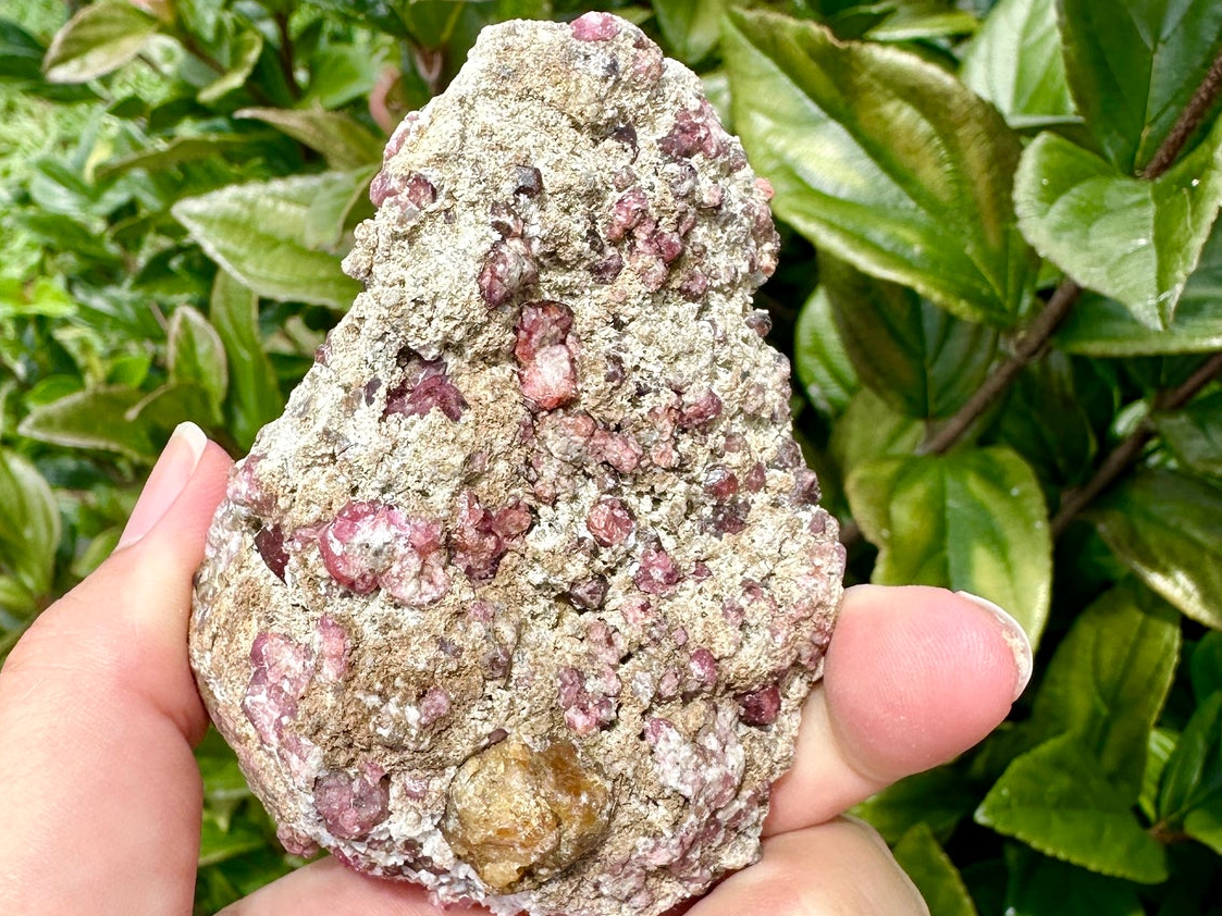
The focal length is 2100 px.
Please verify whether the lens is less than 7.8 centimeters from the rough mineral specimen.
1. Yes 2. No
2. No

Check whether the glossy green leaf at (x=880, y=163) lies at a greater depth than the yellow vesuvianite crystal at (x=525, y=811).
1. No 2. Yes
2. Yes

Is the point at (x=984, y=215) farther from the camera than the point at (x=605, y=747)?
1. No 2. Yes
2. Yes

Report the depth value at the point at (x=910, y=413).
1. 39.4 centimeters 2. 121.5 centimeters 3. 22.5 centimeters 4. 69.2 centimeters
3. 22.5 centimeters

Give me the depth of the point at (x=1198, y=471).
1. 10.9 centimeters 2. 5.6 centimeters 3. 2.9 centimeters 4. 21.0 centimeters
4. 21.0 centimeters

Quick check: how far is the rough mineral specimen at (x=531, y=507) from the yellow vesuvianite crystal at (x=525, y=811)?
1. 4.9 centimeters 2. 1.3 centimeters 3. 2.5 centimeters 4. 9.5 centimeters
3. 2.5 centimeters

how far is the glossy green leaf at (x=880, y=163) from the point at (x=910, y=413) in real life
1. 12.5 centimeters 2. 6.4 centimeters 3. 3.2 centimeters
3. 3.2 centimeters

